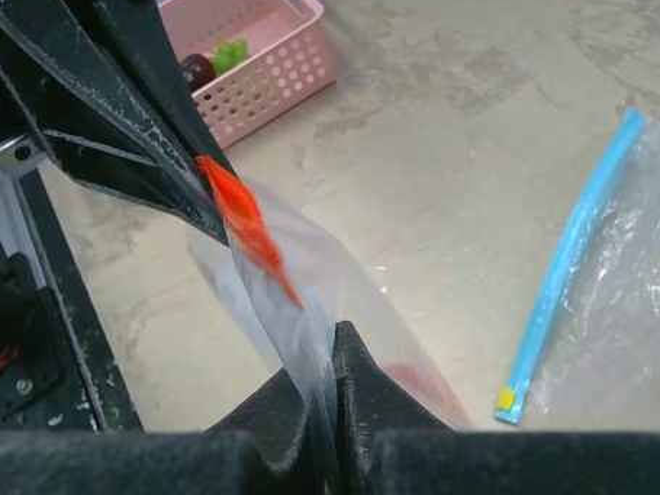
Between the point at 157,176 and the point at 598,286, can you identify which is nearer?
the point at 157,176

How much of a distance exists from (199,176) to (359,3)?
23.92 inches

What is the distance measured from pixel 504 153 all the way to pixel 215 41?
42.9cm

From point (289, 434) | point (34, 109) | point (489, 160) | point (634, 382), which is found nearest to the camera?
point (289, 434)

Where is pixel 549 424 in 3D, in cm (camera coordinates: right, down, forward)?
(14.7, 11.8, 37.4)

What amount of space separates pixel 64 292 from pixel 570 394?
501 millimetres

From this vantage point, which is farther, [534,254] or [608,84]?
[608,84]

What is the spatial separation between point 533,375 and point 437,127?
0.872ft

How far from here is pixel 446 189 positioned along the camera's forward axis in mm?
512

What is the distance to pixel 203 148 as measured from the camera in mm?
183

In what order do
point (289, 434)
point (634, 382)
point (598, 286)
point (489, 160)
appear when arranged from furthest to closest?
point (489, 160) > point (598, 286) > point (634, 382) > point (289, 434)

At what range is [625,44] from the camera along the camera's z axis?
53.8 cm

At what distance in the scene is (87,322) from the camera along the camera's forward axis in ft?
1.862

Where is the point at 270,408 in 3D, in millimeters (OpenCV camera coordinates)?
(-9, 25, 87)

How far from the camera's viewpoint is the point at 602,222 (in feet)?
1.384

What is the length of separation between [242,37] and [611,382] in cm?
60.3

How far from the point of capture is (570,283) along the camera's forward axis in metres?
0.419

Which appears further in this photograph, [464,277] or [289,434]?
[464,277]

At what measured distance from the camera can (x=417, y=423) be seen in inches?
3.13

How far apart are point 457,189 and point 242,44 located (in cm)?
34.2

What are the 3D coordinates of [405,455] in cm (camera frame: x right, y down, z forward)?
(0.4, 1.2, 3.3)

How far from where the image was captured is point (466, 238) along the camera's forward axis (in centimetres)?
47.6

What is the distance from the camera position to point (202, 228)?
0.641 ft
